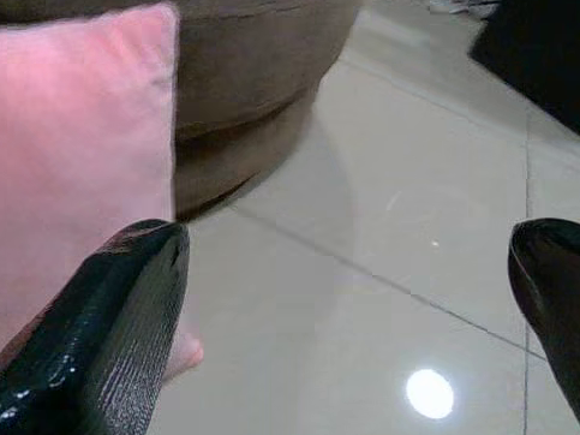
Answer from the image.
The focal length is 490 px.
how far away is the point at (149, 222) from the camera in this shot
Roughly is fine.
10 cm

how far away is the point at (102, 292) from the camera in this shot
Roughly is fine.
7 cm

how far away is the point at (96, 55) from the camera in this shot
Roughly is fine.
32 cm

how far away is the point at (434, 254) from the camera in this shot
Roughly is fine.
79 cm

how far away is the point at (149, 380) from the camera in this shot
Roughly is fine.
8 cm

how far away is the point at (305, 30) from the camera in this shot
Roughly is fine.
52 cm

